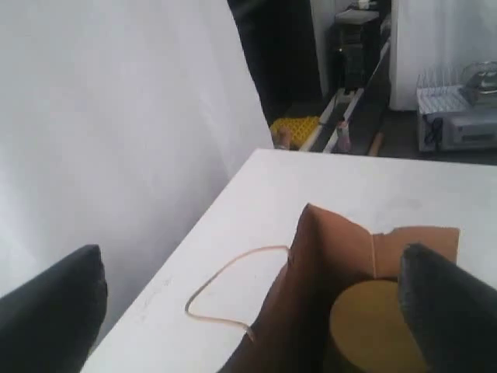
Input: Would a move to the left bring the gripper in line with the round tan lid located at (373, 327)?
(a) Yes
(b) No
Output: (b) No
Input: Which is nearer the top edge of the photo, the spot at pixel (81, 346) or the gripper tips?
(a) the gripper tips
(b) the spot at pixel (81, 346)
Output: (a) the gripper tips
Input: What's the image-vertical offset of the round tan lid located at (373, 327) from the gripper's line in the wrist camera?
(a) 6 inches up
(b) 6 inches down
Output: (b) 6 inches down
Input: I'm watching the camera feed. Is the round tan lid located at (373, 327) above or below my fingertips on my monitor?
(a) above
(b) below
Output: (b) below
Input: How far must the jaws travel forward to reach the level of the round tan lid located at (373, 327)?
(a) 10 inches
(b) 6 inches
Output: (b) 6 inches
